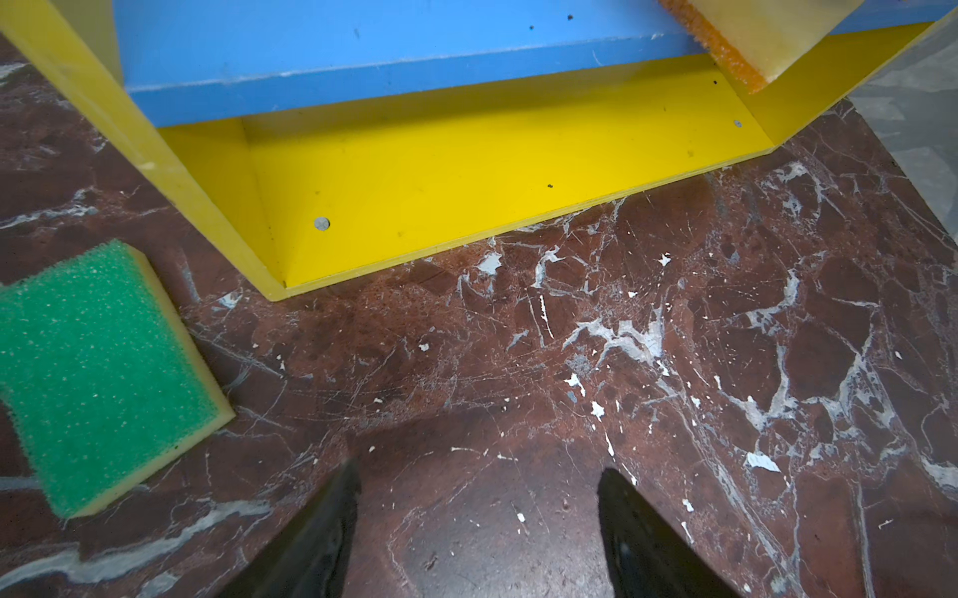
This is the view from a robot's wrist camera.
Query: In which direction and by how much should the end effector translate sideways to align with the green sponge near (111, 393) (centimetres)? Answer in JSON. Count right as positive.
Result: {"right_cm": -18.0}
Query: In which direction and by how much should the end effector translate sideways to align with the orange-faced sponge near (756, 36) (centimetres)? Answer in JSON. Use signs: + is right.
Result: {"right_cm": 11.9}
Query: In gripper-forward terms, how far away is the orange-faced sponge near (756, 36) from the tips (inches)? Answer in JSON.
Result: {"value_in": 4.3}
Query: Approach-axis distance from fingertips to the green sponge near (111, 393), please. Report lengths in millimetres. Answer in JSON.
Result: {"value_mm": 70}
